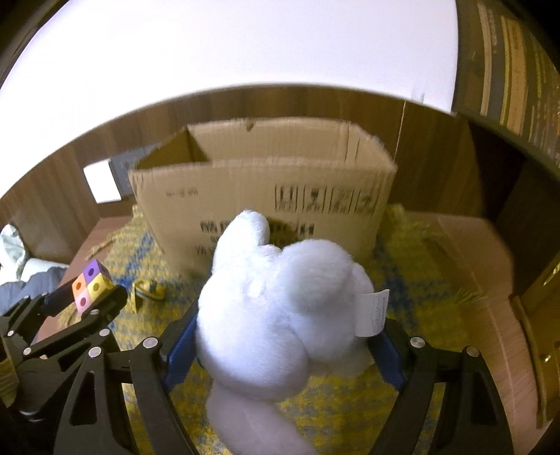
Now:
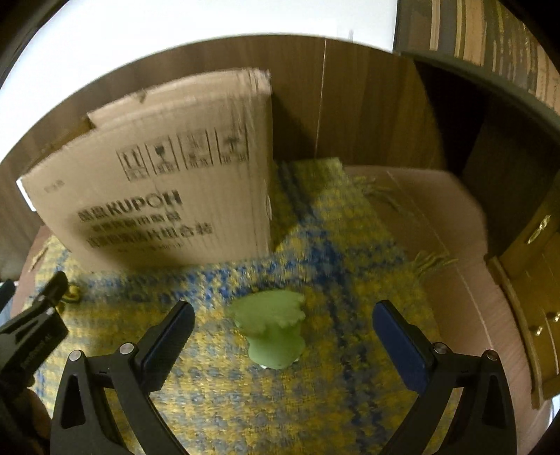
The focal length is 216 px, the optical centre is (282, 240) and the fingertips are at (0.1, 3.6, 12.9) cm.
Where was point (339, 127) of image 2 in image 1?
[406, 178]
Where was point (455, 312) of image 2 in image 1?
[483, 338]
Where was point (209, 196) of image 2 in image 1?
[336, 234]
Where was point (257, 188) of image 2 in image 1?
[369, 233]
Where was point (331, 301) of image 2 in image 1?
[399, 320]
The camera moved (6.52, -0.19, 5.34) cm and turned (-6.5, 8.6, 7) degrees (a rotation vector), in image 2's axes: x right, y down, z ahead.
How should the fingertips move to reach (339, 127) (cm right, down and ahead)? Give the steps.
In image 1: (406, 178)
Lens distortion: too large to triangulate
Depth by eye: about 28.2 cm
Right of the camera: about 8.4 cm
Down from the camera: about -16.8 cm
From the fingertips = (right, down, depth) - fingertips = (8.4, -16.8, 28.2) - (0.1, 3.6, 12.9) = (8.3, -20.4, 15.3) cm
Between the fingers? no
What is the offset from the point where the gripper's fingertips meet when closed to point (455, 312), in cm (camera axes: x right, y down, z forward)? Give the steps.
In image 1: (483, 338)
Lens distortion: too large to triangulate
Depth by eye: about 17.4 cm
Right of the camera: about 19.4 cm
Down from the camera: about 8.1 cm
From the fingertips = (right, down, depth) - fingertips = (19.4, 8.1, 17.4) - (0.1, 3.6, 12.9) = (19.3, 4.5, 4.5) cm
Between the fingers? no
